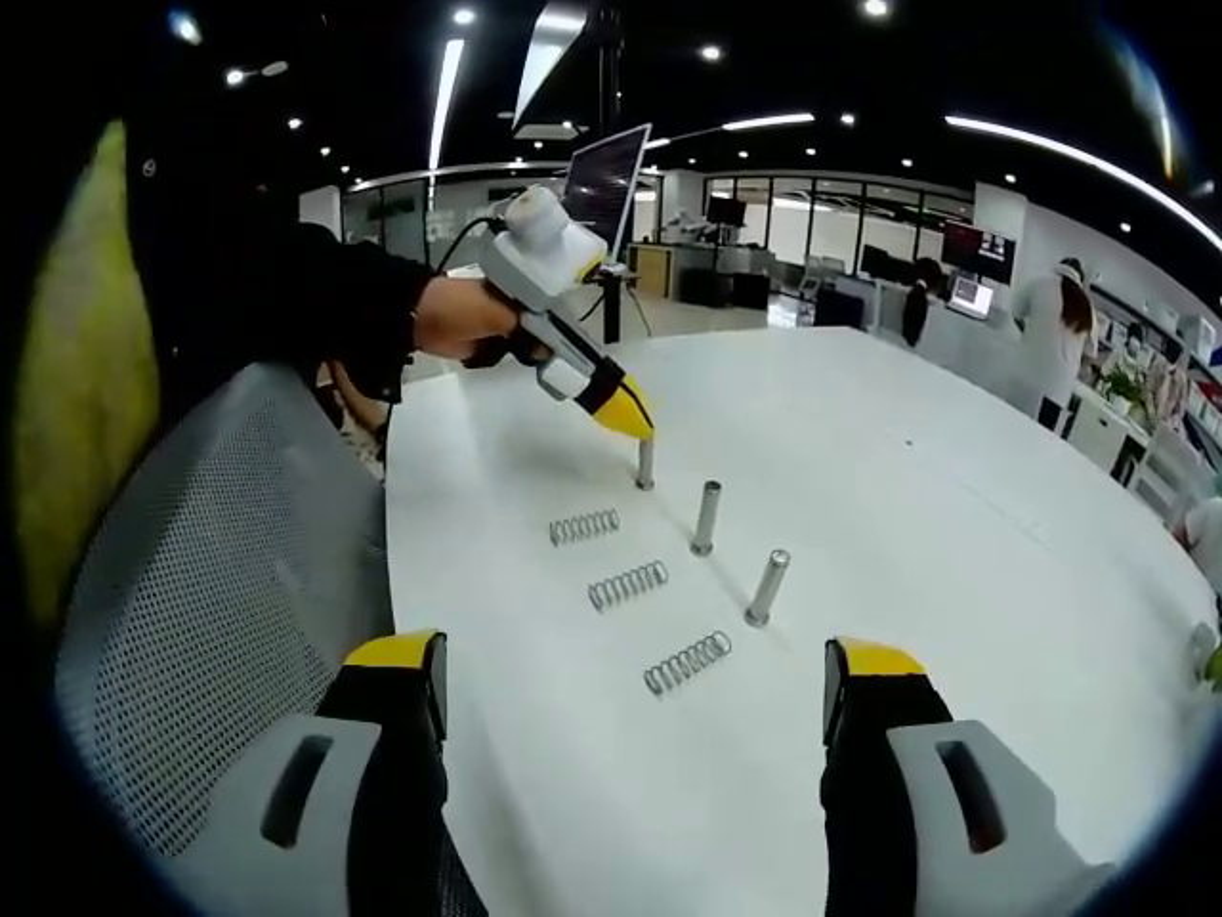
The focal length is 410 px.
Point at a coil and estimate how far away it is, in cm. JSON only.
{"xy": [600, 524], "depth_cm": 31.4}
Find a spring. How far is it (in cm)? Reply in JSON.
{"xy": [711, 648], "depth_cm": 22.0}
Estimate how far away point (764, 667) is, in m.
0.21
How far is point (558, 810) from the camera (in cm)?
13.7
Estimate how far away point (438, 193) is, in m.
4.47
